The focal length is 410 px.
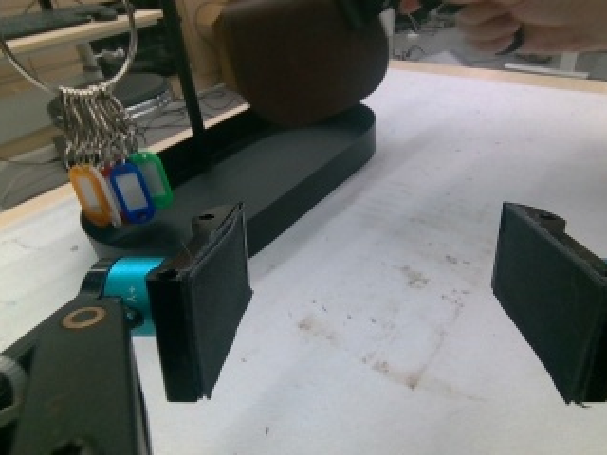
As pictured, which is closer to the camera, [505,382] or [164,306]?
[164,306]

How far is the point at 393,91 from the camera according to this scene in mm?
555

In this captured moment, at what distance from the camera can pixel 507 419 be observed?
17.8 centimetres

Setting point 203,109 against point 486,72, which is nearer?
point 486,72

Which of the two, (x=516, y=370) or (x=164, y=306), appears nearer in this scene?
(x=164, y=306)

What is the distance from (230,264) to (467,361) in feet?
0.530

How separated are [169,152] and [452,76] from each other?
41.3 centimetres

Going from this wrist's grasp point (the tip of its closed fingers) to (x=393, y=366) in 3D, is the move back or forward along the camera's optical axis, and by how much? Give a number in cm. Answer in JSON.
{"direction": "forward", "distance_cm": 9.7}

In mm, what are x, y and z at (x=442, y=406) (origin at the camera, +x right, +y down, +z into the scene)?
(66, 84, 188)

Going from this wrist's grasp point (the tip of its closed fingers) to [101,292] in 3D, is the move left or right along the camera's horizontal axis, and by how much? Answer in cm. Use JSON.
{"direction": "left", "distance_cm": 5.8}

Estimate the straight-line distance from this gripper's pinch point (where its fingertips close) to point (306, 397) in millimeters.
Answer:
120

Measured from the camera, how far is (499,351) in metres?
0.207

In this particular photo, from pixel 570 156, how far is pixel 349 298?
0.266 m

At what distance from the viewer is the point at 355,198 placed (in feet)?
1.134

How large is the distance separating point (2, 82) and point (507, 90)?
5.611 ft

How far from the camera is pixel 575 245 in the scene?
79mm

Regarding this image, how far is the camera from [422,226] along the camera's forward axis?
30.2 cm

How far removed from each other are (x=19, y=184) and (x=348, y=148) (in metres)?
2.048

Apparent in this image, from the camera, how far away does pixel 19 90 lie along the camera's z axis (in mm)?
1581

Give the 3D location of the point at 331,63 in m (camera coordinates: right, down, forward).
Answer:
(0.019, -0.111, 0.277)

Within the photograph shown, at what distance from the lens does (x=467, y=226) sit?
0.968 feet

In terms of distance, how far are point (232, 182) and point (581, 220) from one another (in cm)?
29.1

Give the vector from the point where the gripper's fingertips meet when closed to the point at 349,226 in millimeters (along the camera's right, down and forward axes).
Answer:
(17, -8, 201)

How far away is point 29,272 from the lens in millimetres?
317

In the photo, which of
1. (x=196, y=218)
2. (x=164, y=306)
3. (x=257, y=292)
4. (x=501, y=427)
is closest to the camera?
(x=164, y=306)

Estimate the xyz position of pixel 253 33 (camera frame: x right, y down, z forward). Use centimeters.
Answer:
(-3.1, -12.2, 26.1)

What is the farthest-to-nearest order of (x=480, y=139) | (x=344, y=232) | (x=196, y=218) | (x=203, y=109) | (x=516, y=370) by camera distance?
1. (x=203, y=109)
2. (x=480, y=139)
3. (x=344, y=232)
4. (x=516, y=370)
5. (x=196, y=218)
